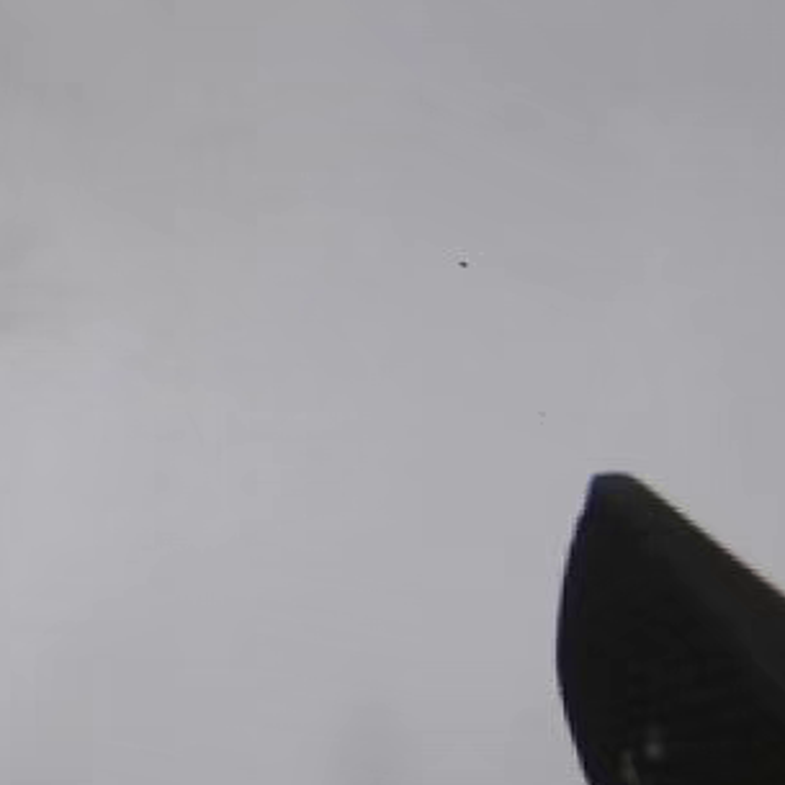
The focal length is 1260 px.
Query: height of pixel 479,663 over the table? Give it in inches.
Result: Its height is 0 inches.
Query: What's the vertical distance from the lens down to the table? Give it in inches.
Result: The camera is at 12 inches.
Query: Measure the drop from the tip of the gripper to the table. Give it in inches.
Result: The drop is 7 inches.
